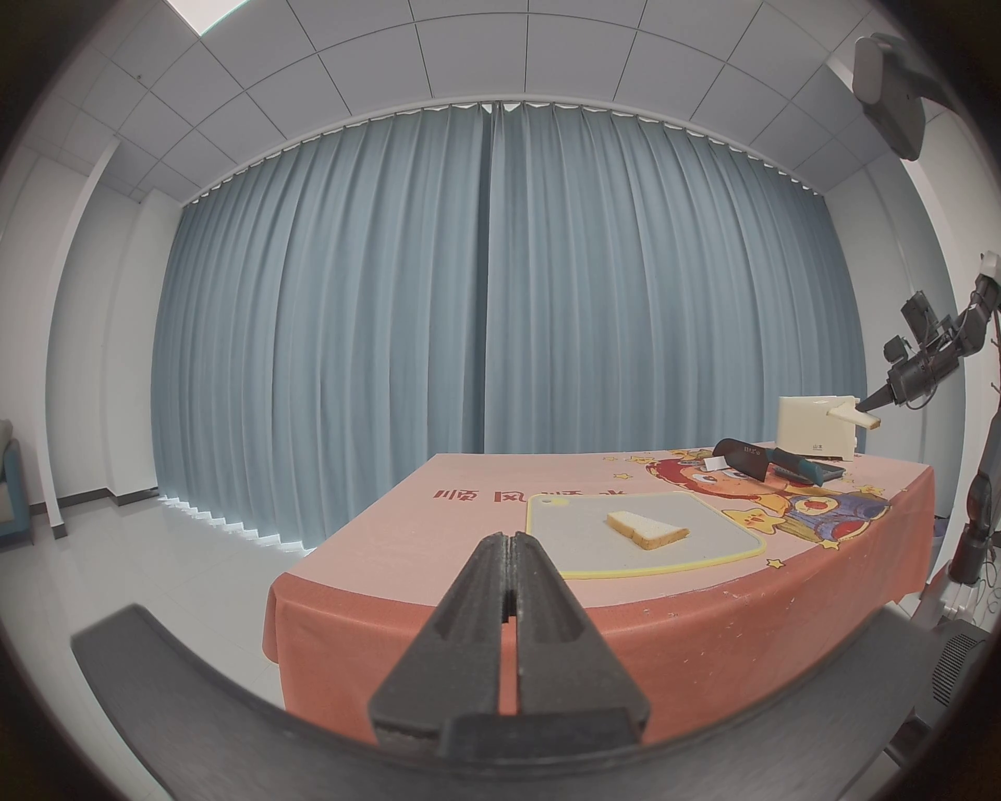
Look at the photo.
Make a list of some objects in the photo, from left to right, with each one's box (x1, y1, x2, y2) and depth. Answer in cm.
blue curtain: [485, 104, 865, 453]; 120.9 cm
grey cutting board: [526, 491, 765, 578]; 28.6 cm

